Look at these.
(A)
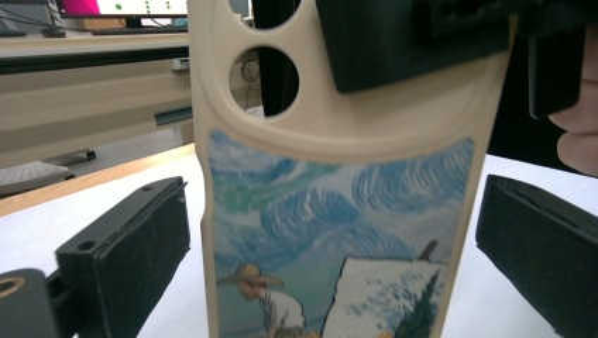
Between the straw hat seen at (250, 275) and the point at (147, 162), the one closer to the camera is the straw hat seen at (250, 275).
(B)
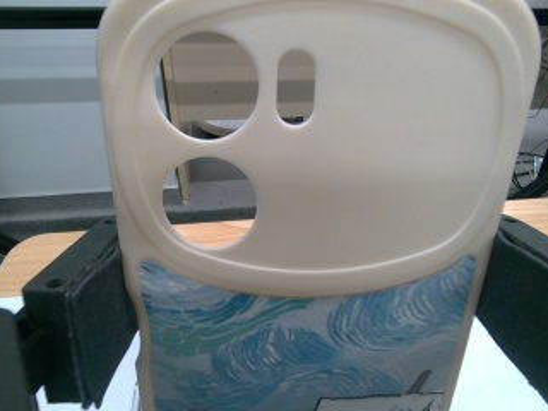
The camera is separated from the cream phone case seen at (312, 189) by 7 cm.
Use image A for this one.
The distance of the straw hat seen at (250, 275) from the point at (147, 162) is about 46 cm.
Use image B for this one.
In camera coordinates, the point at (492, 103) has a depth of 7 cm.
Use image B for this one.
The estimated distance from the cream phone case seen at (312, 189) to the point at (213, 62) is 123 cm.
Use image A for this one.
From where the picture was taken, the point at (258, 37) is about 6 cm away.
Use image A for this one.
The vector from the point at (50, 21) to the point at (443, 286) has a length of 198 cm.
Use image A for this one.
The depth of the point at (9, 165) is 114 cm.
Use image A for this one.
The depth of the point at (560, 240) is 8 cm.
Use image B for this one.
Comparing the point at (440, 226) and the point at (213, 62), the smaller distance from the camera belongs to the point at (440, 226).
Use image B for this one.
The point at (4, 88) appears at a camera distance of 110 cm.
